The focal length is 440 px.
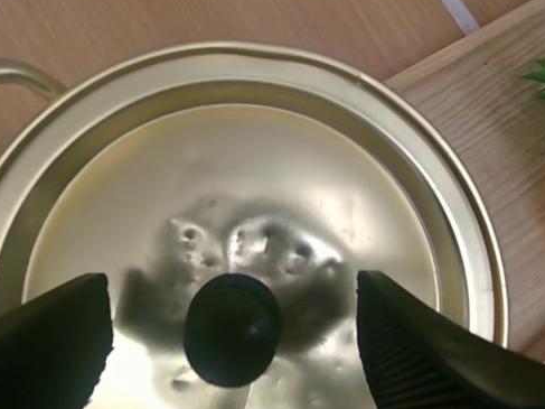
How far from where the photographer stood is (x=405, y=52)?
0.805 ft

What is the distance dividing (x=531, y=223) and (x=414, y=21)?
0.13 metres

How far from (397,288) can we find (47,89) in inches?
4.61

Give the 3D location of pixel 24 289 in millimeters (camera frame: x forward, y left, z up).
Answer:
(137, 77, -26)

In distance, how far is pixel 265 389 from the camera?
134 mm

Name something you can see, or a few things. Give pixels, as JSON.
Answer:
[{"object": "round black knob", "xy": [233, 328]}]

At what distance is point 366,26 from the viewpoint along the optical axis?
24.4 centimetres

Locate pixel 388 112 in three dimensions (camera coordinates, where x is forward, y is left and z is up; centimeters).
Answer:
(14.0, -3.8, 3.0)

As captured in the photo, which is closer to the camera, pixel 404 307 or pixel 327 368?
pixel 404 307

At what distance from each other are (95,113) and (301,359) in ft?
0.33

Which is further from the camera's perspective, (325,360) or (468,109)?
(468,109)

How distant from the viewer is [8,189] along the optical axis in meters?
0.13

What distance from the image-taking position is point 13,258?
0.13m

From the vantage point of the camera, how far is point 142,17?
22.5 cm

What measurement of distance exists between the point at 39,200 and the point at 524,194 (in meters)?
0.23

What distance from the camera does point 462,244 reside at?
0.461 ft

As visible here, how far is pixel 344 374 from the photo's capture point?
0.454 feet
